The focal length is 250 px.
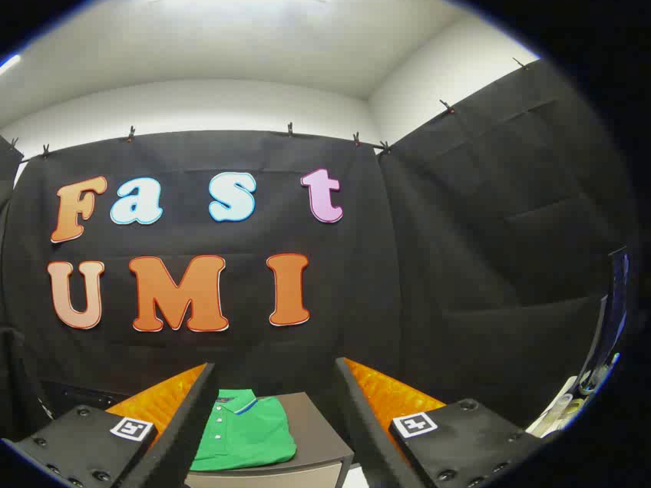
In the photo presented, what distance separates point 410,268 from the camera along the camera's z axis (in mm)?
1177

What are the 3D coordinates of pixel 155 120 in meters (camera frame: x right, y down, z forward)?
(-1.275, -1.198, 1.447)

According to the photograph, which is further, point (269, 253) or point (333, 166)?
point (333, 166)

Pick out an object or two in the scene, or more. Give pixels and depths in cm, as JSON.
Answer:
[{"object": "folded green polo shirt", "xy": [243, 436], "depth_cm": 30.2}]

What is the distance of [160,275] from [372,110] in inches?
115.01

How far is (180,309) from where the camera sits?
0.734 m

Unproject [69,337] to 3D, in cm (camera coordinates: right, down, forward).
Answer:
(-95.9, 39.7, 51.0)

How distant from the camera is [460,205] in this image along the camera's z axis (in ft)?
3.323

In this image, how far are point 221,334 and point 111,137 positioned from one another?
1244mm

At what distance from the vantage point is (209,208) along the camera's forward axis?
90.6 centimetres

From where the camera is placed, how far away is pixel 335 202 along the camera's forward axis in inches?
45.65

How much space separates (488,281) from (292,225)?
865mm

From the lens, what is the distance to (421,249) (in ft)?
3.761

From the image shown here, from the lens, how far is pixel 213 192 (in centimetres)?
93.6

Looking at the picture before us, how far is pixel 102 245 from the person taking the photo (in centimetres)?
67.7

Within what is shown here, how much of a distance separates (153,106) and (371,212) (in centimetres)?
202.5

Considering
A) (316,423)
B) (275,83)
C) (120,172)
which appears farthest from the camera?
(275,83)

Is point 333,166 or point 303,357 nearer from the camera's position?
point 303,357
